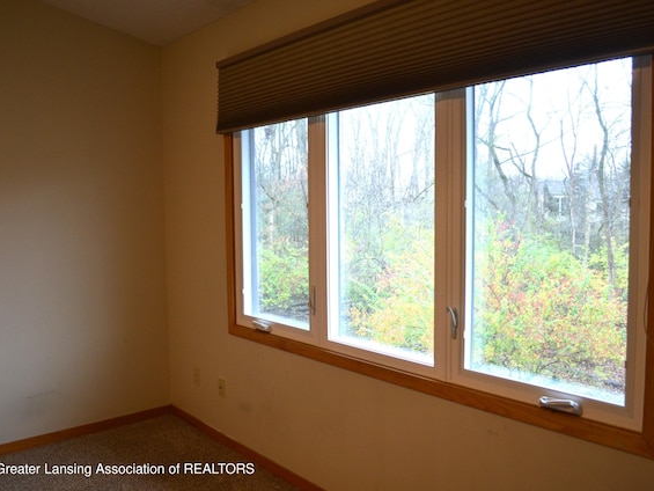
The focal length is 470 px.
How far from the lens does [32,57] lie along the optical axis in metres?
2.81

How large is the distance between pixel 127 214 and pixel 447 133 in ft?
7.61

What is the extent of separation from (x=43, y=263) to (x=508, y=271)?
2668 mm

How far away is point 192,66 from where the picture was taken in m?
3.02

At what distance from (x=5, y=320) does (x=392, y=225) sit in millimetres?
2347

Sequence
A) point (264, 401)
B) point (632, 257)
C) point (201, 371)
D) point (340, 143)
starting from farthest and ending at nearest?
point (201, 371)
point (264, 401)
point (340, 143)
point (632, 257)

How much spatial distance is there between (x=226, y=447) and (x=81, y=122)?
7.26 feet

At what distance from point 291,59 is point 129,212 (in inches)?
65.2

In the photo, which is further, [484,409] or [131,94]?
[131,94]

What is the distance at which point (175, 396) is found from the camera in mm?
3386

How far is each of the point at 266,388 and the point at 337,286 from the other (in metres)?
0.77

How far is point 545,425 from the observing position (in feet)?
4.92

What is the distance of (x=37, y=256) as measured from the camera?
2.87 meters

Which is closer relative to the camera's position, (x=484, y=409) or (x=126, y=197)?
(x=484, y=409)

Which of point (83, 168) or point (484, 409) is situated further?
point (83, 168)

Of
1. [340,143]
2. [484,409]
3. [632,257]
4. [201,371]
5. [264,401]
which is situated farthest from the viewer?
[201,371]

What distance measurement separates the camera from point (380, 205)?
2.04m

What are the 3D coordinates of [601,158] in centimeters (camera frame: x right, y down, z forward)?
(82, -26, 141)

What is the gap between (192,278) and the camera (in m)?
3.15

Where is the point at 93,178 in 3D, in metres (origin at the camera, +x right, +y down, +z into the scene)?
(-1.50, -0.43, 3.06)

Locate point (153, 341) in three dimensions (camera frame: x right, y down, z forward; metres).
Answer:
(-1.22, 0.67, 3.34)

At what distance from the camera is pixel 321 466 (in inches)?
90.0

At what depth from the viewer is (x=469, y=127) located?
169 centimetres
